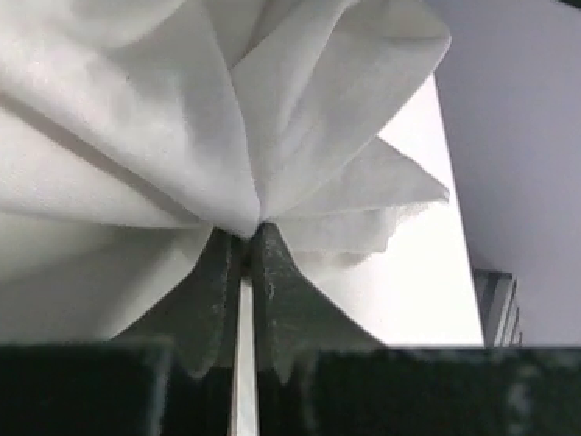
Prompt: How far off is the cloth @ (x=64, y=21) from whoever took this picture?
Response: Approximately 4.0 in.

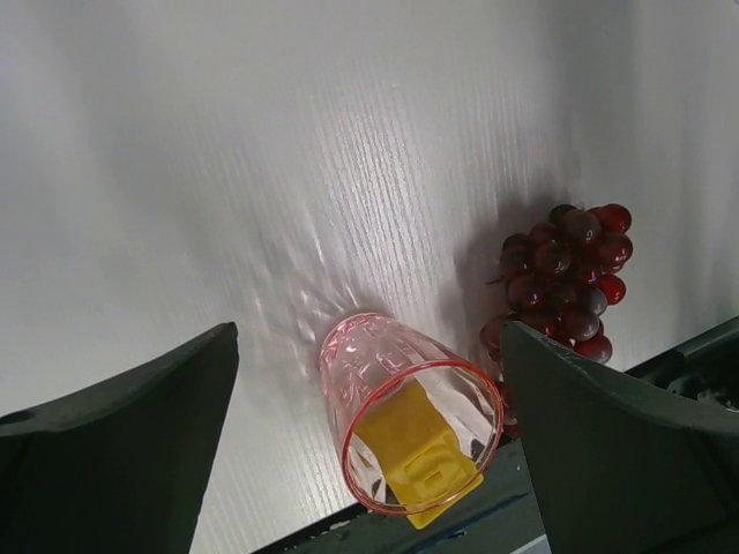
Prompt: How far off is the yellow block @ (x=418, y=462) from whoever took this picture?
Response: Approximately 10.3 in.

